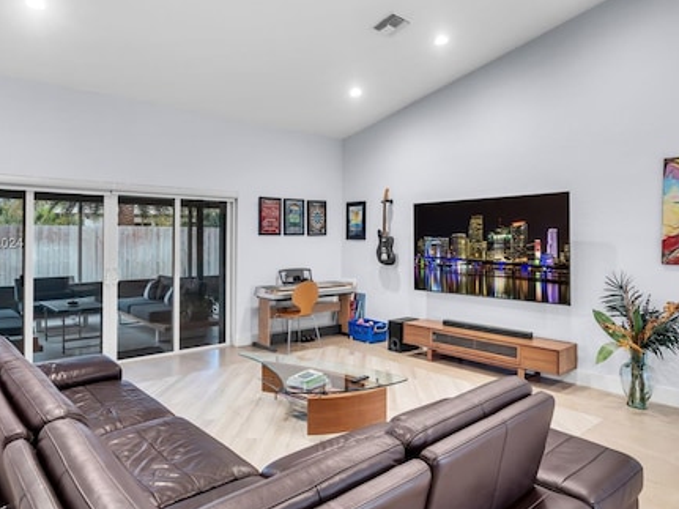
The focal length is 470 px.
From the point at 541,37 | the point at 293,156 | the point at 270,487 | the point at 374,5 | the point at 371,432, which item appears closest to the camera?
the point at 270,487

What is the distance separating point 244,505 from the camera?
1.08 m

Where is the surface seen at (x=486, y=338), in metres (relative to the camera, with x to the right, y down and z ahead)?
(1.51, 0.86, 4.95)

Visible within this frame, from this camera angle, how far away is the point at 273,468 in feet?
6.54

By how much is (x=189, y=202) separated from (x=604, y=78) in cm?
453

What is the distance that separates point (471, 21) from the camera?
4366mm

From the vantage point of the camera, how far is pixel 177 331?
5.55m

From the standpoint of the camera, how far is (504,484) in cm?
167

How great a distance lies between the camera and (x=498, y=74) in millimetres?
5186

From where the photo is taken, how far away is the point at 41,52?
3.96m

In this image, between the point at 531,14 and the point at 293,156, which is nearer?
the point at 531,14

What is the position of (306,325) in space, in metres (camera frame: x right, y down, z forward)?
(-0.47, 0.99, 6.64)

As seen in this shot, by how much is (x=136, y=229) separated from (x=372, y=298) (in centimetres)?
323

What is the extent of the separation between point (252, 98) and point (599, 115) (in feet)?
11.7

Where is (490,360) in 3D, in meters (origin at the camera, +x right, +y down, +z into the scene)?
(1.54, 1.08, 4.90)

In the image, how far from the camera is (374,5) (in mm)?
3918

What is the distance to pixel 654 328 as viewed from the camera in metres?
3.91

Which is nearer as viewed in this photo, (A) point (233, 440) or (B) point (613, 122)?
(A) point (233, 440)

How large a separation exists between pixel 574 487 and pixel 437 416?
0.75m

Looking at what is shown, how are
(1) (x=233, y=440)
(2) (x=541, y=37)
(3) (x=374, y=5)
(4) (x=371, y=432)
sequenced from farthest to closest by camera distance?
(2) (x=541, y=37), (3) (x=374, y=5), (1) (x=233, y=440), (4) (x=371, y=432)

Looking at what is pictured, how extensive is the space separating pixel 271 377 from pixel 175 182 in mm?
2633

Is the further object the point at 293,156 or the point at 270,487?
the point at 293,156

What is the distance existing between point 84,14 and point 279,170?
122 inches
